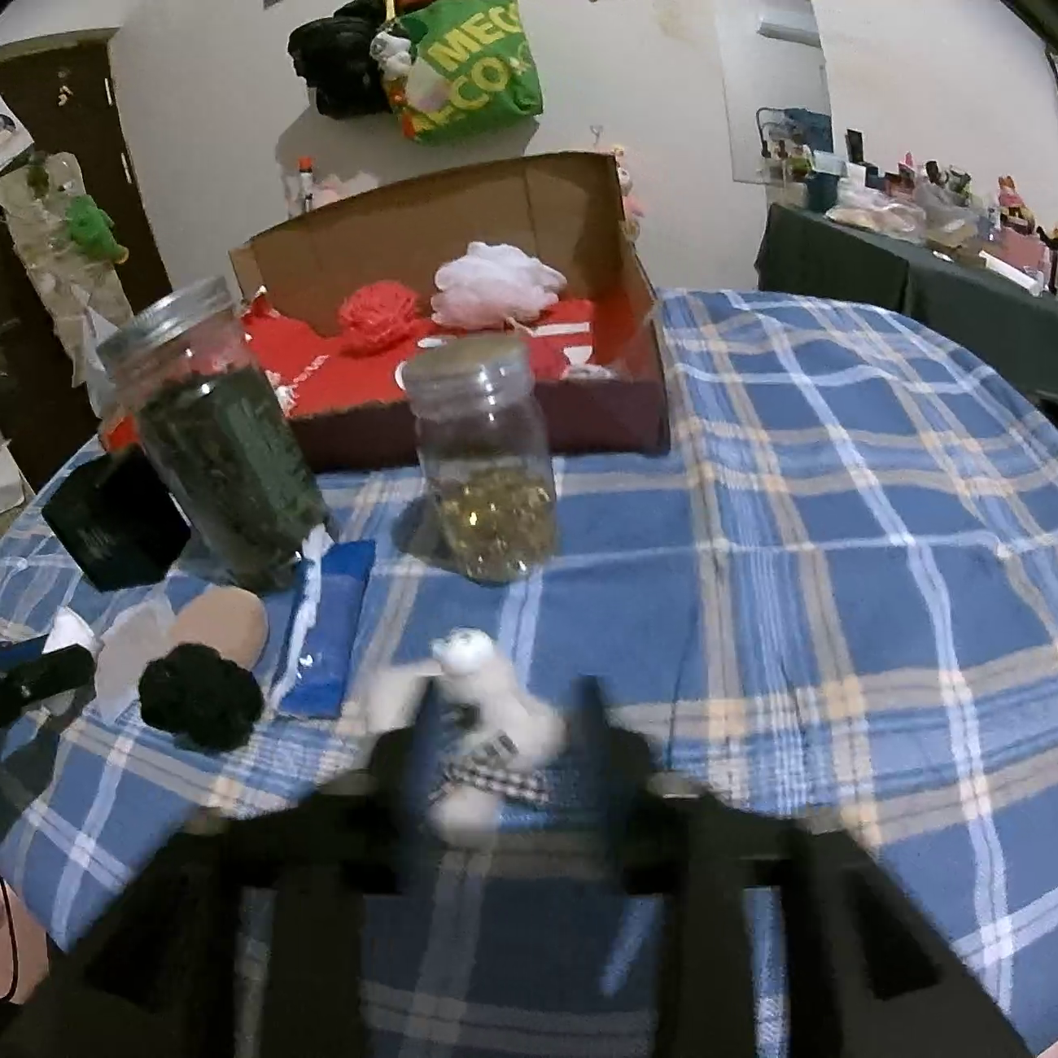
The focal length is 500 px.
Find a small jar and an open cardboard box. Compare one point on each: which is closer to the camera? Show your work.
Small jar: at (491, 473), depth ≈ 15.3 cm
Open cardboard box: at (442, 220), depth ≈ 35.7 cm
Comparison: 15.3 < 35.7
Answer: small jar
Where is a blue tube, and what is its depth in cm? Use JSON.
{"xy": [332, 627], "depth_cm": 16.6}
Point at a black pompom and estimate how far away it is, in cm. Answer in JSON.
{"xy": [202, 697], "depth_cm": 13.1}
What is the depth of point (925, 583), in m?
0.13
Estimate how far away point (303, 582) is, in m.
0.18
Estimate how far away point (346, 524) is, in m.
0.22
